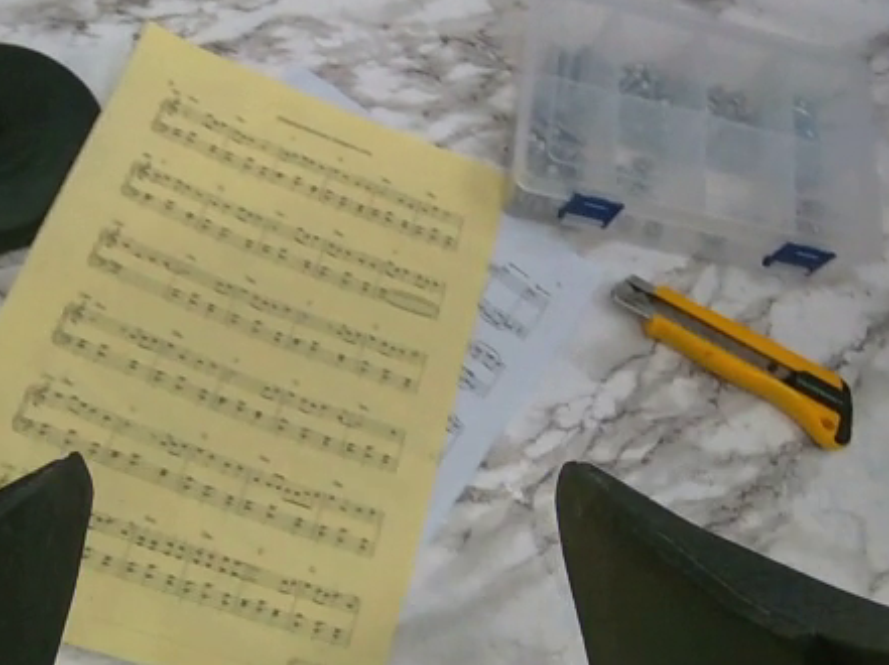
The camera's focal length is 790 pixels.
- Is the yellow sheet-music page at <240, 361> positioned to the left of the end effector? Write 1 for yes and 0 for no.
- 1
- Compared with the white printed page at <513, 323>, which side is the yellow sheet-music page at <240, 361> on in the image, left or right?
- Left.
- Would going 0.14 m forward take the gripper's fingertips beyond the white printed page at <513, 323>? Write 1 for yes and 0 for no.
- 0
